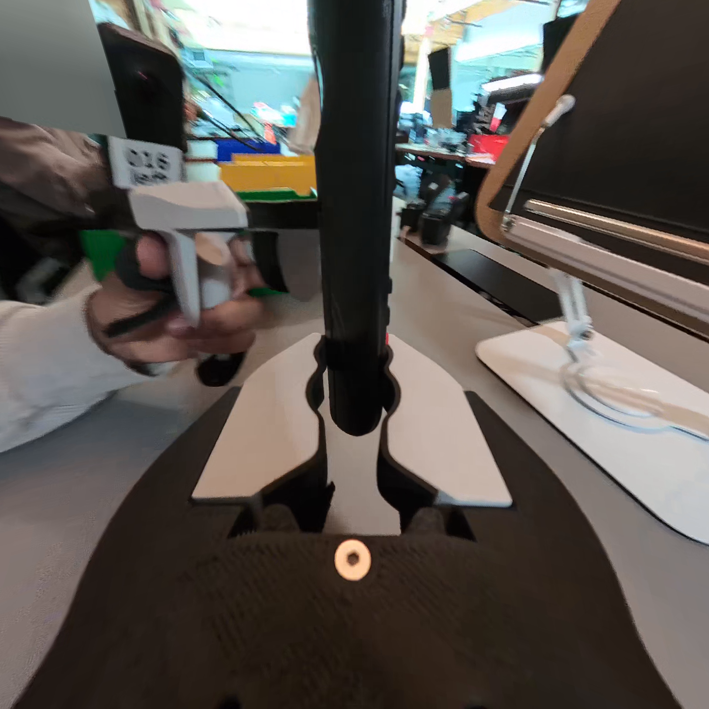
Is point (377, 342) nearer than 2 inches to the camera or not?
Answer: no
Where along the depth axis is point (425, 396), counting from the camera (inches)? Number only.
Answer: 3.7
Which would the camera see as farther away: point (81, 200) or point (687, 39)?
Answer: point (81, 200)
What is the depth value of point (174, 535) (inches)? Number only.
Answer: 2.2
